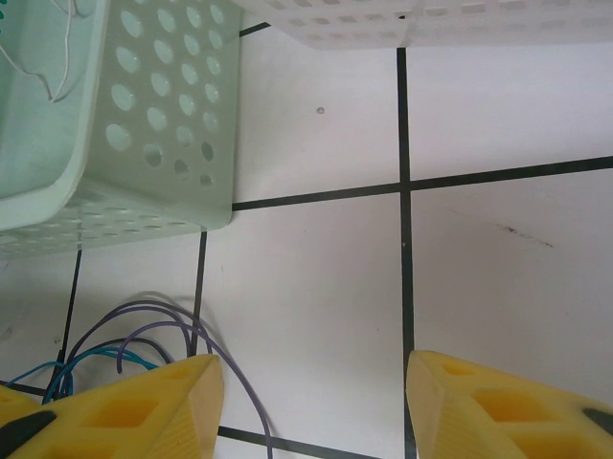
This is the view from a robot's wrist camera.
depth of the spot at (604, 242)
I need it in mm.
114 mm or so.
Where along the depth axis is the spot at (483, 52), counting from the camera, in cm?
The camera is 14.3 cm from the spot at (483, 52).
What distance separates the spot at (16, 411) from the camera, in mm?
It's roughly 149 mm from the lens.
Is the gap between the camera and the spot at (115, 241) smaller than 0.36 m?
Yes
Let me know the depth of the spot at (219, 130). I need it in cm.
Roughly 17.5 cm from the viewpoint.
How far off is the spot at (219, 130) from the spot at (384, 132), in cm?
That's roughly 7.5 cm.
